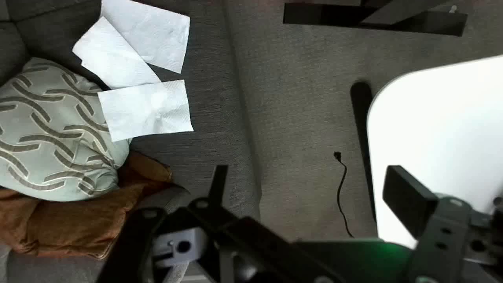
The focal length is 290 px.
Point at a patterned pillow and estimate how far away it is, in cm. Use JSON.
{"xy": [61, 157], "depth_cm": 79.0}
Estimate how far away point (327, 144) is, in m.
1.302
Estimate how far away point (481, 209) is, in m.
0.497
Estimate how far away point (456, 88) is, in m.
0.448
